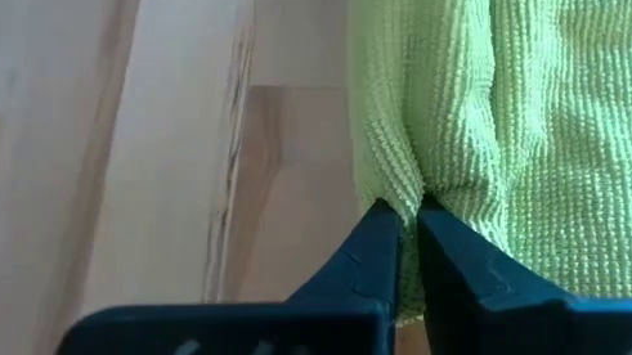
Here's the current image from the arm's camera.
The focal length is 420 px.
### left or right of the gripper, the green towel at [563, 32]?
Right, as far as I can tell.

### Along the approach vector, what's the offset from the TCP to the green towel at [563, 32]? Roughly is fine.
Something like 0.03 metres.

